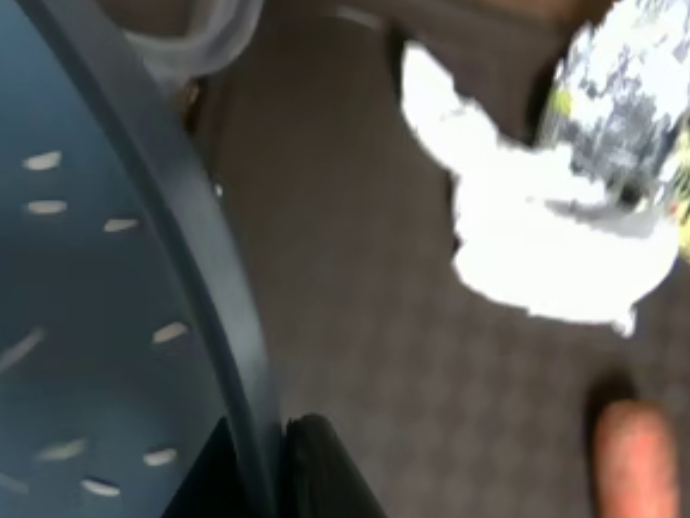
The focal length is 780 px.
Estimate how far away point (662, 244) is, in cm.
29.2
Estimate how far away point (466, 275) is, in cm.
30.9
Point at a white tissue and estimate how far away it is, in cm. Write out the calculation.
Location: (562, 266)
Endpoints: (459, 275), (545, 151)
Size in the image = sqrt((545 - 459)**2 + (275 - 151)**2) = 151 px
Physical size ~ 6.0 cm
Depth = focal length * physical size / size in the image = 780 * 6.0 / 151 = 31.0 cm
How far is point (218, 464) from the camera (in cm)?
7.9
